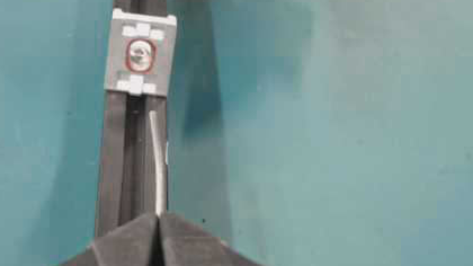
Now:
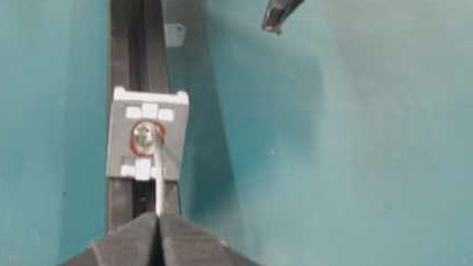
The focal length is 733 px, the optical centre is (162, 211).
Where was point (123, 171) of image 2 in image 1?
[119, 85]
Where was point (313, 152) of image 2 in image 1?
[297, 89]
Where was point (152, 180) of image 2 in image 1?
[144, 95]
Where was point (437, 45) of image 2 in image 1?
[424, 1]
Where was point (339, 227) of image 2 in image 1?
[314, 154]
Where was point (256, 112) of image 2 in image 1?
[248, 52]
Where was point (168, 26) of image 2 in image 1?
out of view
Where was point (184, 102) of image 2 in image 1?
[173, 23]
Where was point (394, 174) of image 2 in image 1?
[370, 112]
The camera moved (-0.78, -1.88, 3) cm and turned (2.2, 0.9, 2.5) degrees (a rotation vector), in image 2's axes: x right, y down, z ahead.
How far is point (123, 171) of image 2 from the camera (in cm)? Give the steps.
In image 1: (119, 85)
Lens distortion: small
Without the rotation = (119, 85) rotated by (-2.2, -0.9, -2.5) degrees = (103, 116)
Shift in y = 116 - 171 = -55 px
Pixels from centre = 116 - 211 = -95 px
Depth = (focal length * move down - pixels from centre * move ahead) / shift = (733 * (-1.88) - (-95) * 3) / (-55) = (-1378.04 - (-285)) / (-55) = -1093.04 / (-55) = 19.9 cm
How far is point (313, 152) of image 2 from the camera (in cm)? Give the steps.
In image 1: (297, 89)
Lens distortion: small
Without the rotation = (297, 89) rotated by (-2.2, -0.9, -2.5) degrees = (280, 113)
Shift in y = 113 - 152 = -39 px
Pixels from centre = 113 - 211 = -98 px
Depth = (focal length * move down - pixels from centre * move ahead) / shift = (733 * (-1.88) - (-98) * 3) / (-39) = (-1378.04 - (-294)) / (-39) = -1084.04 / (-39) = 27.8 cm
